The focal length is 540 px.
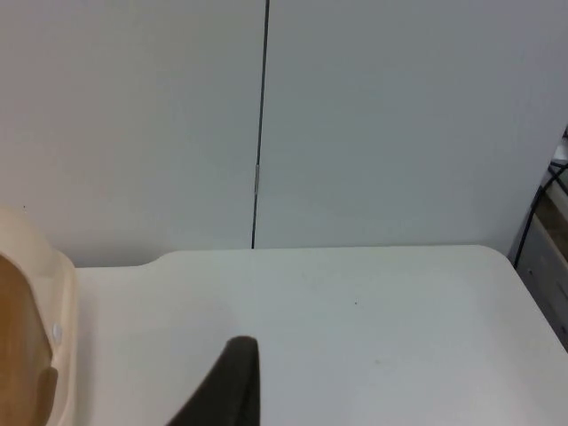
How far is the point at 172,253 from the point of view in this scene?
751 millimetres

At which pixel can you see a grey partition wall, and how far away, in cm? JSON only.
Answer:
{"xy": [355, 115], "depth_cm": 64.5}

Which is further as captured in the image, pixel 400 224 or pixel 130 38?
pixel 400 224

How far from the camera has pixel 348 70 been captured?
60.5 centimetres

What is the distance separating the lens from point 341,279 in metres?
0.736

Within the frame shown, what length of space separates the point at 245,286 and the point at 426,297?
24.1 cm

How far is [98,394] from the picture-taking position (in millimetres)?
568

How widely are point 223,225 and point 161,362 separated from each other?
0.209 metres

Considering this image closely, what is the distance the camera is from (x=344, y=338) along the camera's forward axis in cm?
65.3

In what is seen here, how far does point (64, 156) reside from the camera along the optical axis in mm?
637

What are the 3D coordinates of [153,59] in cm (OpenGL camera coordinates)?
(-13.6, 17.8, -57.1)

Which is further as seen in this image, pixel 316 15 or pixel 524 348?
pixel 524 348

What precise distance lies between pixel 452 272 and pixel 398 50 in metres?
0.328

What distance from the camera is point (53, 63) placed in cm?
56.3

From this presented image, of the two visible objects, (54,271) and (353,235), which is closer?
(54,271)

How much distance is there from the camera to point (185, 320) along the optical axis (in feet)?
2.152

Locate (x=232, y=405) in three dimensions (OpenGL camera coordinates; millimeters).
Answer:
(-8, -27, -85)

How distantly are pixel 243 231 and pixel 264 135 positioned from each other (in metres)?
0.156
